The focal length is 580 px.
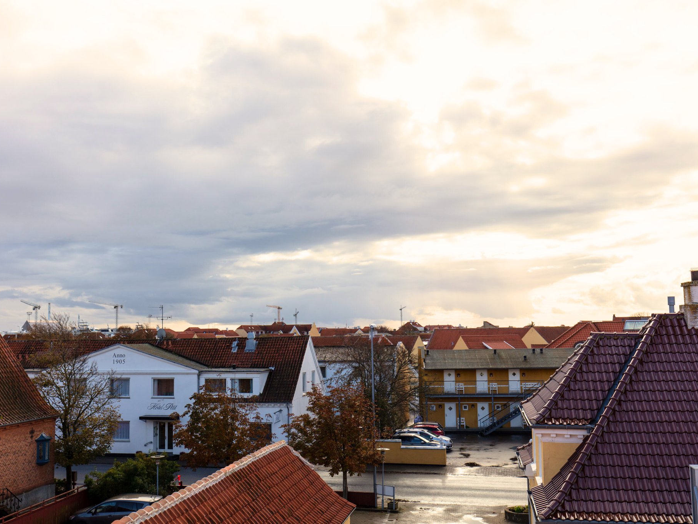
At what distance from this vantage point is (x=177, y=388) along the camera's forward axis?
39.3 m

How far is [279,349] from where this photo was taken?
42.0m

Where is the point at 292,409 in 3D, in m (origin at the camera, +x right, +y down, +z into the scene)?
(-3.78, 9.92, 38.71)

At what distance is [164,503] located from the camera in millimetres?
10698

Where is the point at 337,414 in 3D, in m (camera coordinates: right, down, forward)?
(-0.57, 7.58, 28.76)

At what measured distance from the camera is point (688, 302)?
16776mm

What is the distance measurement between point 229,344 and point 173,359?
4.63 m

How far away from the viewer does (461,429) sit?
2201 inches

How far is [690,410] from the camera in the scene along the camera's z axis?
1501 cm

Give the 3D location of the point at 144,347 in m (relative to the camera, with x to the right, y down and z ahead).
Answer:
(-14.89, 6.22, 41.76)

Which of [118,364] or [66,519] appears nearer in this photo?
[66,519]

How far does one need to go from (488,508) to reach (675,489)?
14890 mm

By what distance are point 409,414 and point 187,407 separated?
3636 cm

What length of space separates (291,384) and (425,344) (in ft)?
129

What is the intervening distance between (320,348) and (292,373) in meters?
17.1

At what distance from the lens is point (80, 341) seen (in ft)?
145

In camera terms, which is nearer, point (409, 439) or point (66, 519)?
point (66, 519)

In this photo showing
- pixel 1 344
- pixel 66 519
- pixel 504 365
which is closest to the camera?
pixel 66 519

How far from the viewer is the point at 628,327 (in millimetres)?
36685

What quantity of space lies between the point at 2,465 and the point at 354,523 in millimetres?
15486

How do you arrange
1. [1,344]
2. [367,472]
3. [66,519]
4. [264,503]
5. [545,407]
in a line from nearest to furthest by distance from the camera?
[264,503], [545,407], [66,519], [1,344], [367,472]

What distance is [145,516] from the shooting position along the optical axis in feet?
33.1

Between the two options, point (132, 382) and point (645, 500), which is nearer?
point (645, 500)
